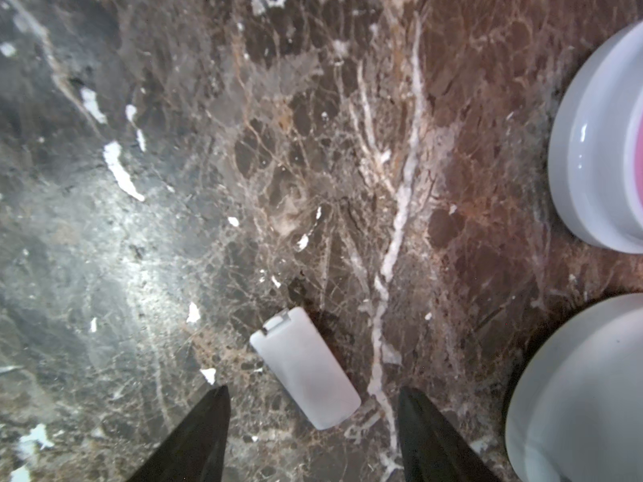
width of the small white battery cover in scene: 2.5 centimeters
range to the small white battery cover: 11.2 centimeters
